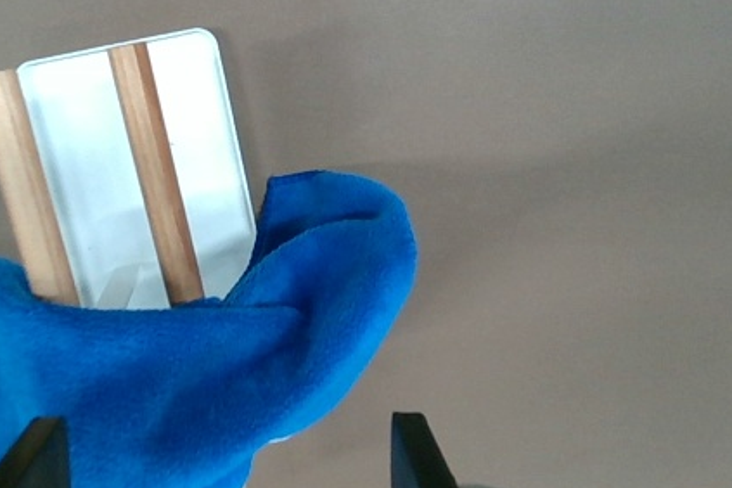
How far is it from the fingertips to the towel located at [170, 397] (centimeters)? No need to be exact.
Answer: approximately 7 centimetres
